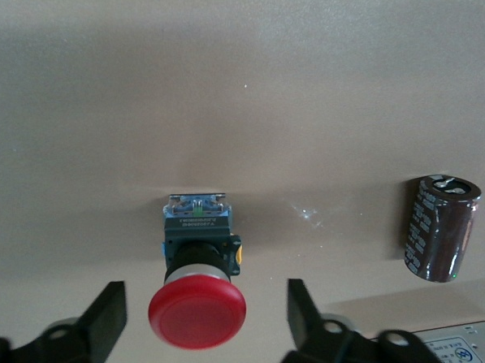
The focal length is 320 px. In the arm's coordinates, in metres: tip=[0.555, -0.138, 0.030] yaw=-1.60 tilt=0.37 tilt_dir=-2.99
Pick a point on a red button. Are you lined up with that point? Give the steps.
Red button: at (197, 313)
Going straight down, the gripper lands at: (206, 245)
Error right in the picture ~ -0.004 m
Error up in the picture ~ 0.027 m (measured in the arm's xy plane; from this camera angle, the point appears below the landing spot)
Picture right, in the arm's axes = (cos(yaw), sin(yaw)) = (cos(-1.60), sin(-1.60)) = (-0.029, -1.000)
Picture up, in the arm's axes = (-sin(yaw), cos(yaw)) = (1.000, -0.029)
Move = error right * picture right + error up * picture up = -0.004 * (-0.029, -1.000) + 0.027 * (1.000, -0.029) = (0.027, 0.003) m
Goal = tip + move = (0.555, -0.138) + (0.027, 0.003) = (0.582, -0.135) m
Distance to move = sqrt(0.027**2 + 0.003**2) = 0.027 m
Lined up (within 0.02 m)? 0.027 >= 0.02, so no
